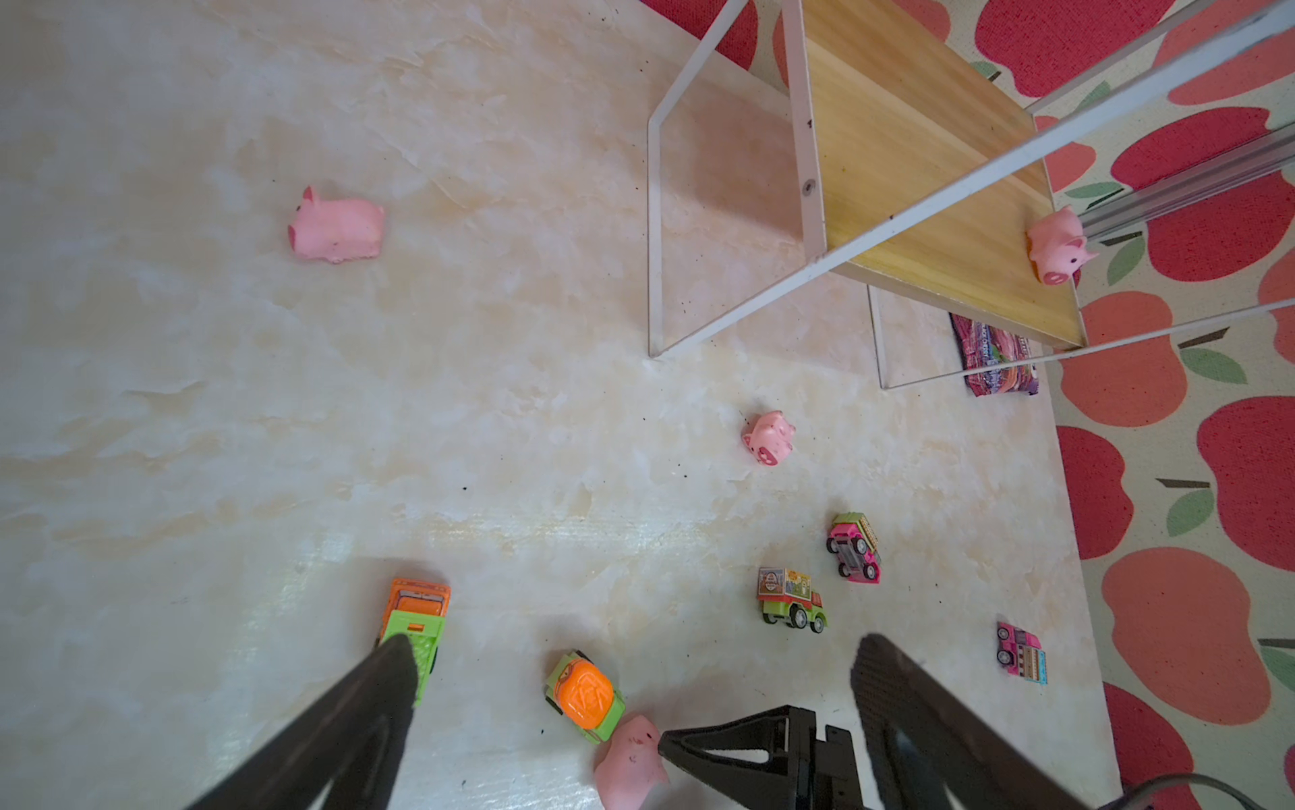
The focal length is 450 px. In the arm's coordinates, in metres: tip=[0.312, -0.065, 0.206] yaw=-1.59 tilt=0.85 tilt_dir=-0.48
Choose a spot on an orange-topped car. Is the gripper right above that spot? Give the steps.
Orange-topped car: pixel (582, 693)
Going straight down, the gripper lands at: (479, 577)
Error right in the image ≈ 0.053 m
Error up in the image ≈ -0.054 m
Image right, in the arm's axes = (cos(yaw), sin(yaw)) = (cos(-1.59), sin(-1.59)) = (-0.019, -1.000)
Image up, in the arm's axes = (-sin(yaw), cos(yaw)) = (1.000, -0.019)
Move = error right × image right + error up × image up = 0.053 × (-0.019, -1.000) + (-0.054) × (1.000, -0.019) = (-0.055, -0.052) m
Target = tip + move = (0.312, -0.065) + (-0.055, -0.052) = (0.257, -0.117) m
Distance to move = √((-0.055)² + (-0.052)²) = 0.076 m
Lined up (within 0.02 m)? 0.076 ≥ 0.02, so no
